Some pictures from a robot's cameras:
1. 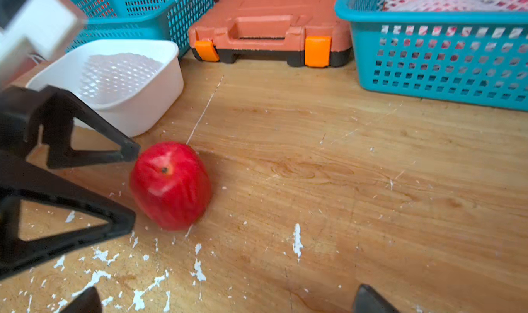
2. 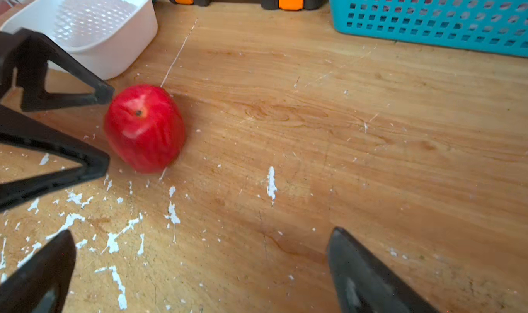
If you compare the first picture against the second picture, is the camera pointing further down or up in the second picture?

down

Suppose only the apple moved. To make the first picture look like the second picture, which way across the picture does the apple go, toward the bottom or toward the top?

toward the top

